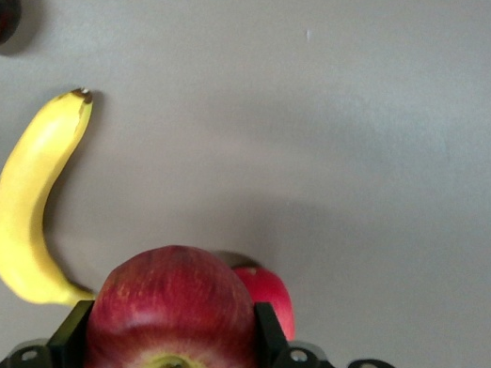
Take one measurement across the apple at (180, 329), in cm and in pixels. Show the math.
Real span ~ 6.2 cm
Edges: (87, 329), (255, 329)
Span in pixels = 255 - 87 = 168 px
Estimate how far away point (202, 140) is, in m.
0.295
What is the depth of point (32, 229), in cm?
28.8
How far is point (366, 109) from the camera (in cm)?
28.7
